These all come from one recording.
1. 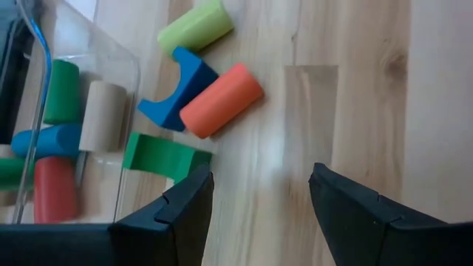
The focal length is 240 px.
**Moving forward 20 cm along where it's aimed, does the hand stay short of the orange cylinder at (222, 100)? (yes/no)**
No.

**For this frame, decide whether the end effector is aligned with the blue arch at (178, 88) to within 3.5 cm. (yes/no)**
No.

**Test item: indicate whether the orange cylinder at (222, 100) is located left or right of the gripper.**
left

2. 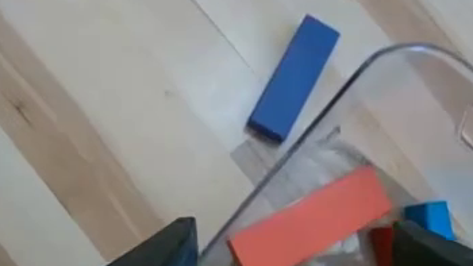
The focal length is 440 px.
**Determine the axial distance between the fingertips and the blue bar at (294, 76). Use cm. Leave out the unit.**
16.2

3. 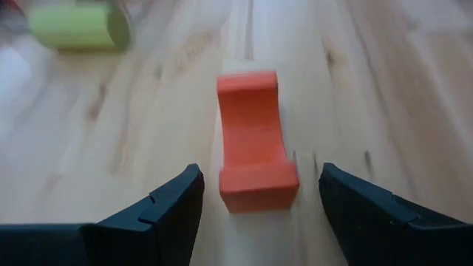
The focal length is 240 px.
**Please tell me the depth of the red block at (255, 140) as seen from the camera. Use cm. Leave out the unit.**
11.2

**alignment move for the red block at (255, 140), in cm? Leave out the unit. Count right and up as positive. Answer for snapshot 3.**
(-0.2, +1.5)

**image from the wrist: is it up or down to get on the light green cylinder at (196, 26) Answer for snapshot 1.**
up

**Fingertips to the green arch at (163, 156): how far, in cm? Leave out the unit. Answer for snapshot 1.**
10.7

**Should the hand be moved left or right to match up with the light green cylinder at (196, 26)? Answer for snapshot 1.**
left

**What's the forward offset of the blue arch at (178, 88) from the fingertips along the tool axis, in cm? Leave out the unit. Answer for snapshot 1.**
8.5

